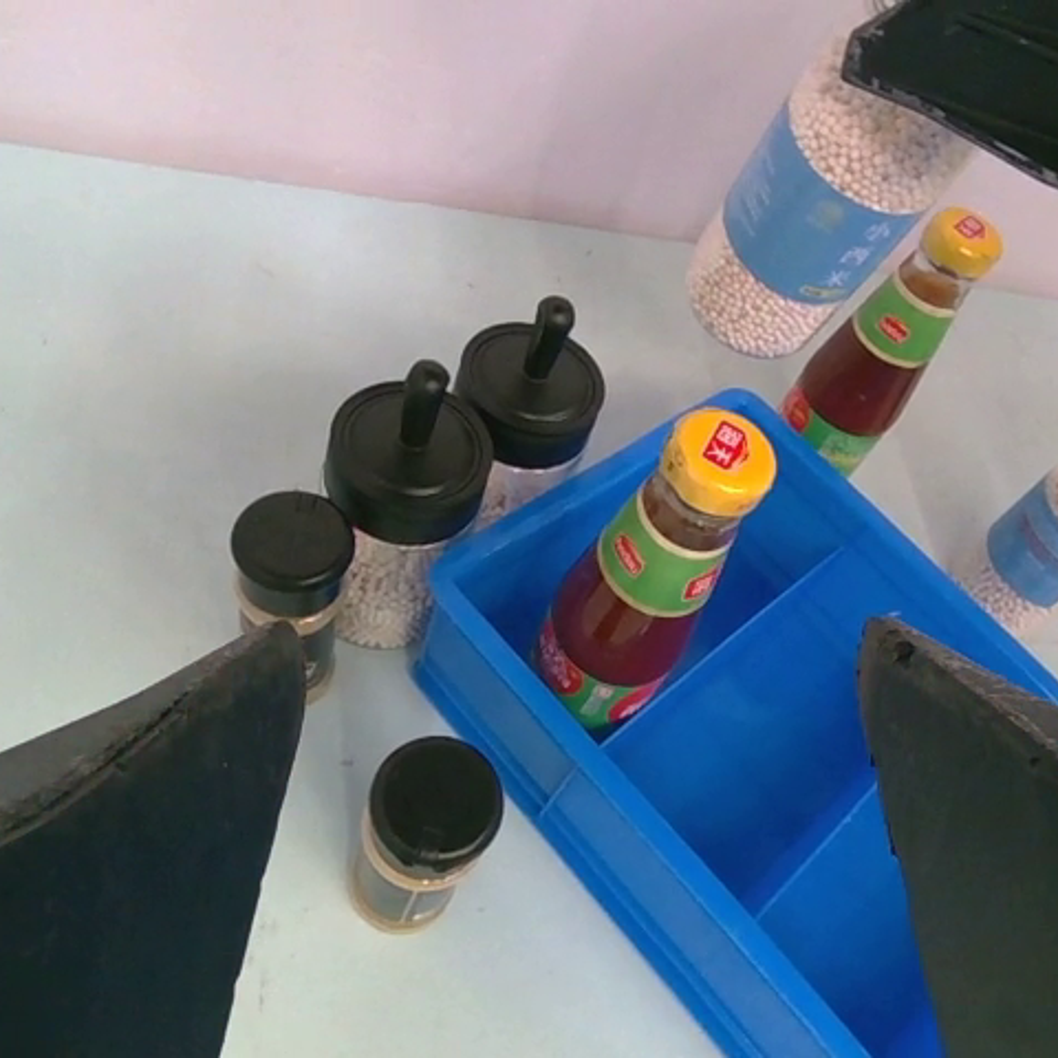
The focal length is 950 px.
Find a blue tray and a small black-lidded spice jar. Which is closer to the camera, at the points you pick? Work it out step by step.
Blue tray: pixel (710, 816), depth ≈ 41.7 cm
Small black-lidded spice jar: pixel (294, 545), depth ≈ 32.1 cm
Depths: 32.1 < 41.7
Answer: small black-lidded spice jar
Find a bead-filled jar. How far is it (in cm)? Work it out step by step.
Position in the image: (411, 450)
Edges: (325, 486), (471, 522)
Apparent size = √((471 - 325)² + (522 - 486)²) = 150 px
Physical size ≈ 5.5 cm
Depth = focal length × physical size / apparent size = 950 × 5.5 / 150 = 34.8 cm
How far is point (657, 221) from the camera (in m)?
0.65
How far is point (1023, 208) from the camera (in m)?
0.69
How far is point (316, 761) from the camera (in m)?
0.39
